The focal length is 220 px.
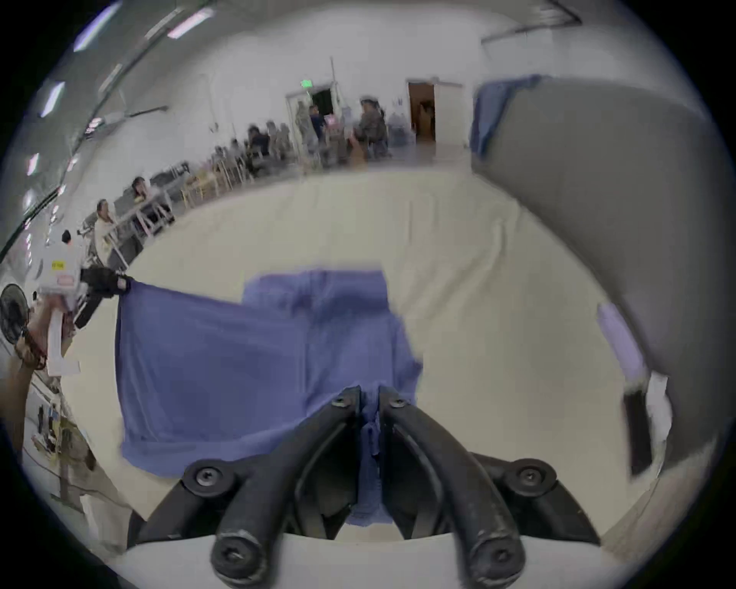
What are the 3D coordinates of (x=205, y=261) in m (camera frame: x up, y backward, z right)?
(0.108, -0.578, -0.528)

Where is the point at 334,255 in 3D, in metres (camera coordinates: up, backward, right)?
(0.091, -0.500, -0.077)

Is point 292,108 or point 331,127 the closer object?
point 331,127

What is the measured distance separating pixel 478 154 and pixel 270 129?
5.12 m

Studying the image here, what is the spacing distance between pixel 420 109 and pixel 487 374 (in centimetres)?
731.6

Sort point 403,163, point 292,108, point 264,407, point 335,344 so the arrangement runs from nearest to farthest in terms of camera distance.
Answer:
point 264,407
point 335,344
point 403,163
point 292,108

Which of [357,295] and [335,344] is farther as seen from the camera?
[357,295]

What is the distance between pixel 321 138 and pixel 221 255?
3.46 m

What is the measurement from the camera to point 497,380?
0.848 ft

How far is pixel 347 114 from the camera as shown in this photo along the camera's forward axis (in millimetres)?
4868

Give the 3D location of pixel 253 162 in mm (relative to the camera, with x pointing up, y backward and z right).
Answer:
(2815, -3672, -2431)

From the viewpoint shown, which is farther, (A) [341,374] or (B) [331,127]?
(B) [331,127]

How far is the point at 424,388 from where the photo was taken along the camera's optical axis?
0.27 meters

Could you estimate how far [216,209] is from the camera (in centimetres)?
101.7

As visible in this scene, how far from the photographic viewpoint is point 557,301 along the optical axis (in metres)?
0.33

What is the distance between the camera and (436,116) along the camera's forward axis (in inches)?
191.77

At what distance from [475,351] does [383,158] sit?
4.49 m

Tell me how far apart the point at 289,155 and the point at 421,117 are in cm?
403.4

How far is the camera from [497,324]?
1.057 ft

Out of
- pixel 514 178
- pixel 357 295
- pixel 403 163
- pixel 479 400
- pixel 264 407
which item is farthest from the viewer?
pixel 403 163

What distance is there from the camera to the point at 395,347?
0.31m

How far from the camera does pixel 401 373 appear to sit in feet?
0.93

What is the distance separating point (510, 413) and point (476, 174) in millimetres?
1146
